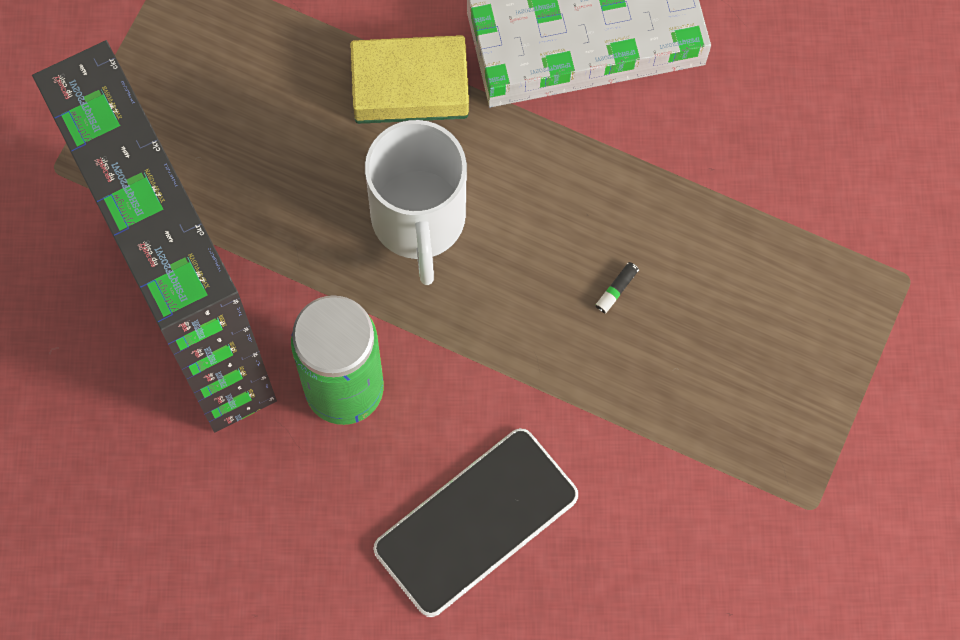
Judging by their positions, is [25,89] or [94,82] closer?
[94,82]

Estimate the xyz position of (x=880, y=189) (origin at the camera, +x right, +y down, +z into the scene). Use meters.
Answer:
(0.316, -0.103, 1.539)

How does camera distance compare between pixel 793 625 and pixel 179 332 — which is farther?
pixel 793 625

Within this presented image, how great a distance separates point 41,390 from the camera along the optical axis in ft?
4.87

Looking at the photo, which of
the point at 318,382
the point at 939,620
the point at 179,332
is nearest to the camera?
the point at 179,332

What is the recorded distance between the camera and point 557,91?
1551 millimetres

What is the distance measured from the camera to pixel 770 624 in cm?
144.2

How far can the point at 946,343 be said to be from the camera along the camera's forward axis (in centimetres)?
150.4

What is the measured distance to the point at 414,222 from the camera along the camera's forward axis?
1434mm

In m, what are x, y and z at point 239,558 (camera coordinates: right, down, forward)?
(-0.179, 0.178, 1.450)

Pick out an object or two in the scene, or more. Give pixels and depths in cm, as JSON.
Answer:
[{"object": "box", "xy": [158, 233], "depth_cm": 121.9}, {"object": "jar", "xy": [338, 359], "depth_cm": 133.5}]

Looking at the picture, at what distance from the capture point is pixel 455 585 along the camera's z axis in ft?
4.72

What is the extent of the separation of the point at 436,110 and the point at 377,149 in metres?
0.10

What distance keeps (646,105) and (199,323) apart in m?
0.48

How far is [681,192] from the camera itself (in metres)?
1.53

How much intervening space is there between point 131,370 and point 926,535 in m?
0.61

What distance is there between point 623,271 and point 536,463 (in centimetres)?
16.6

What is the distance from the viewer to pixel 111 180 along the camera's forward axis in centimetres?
122.9
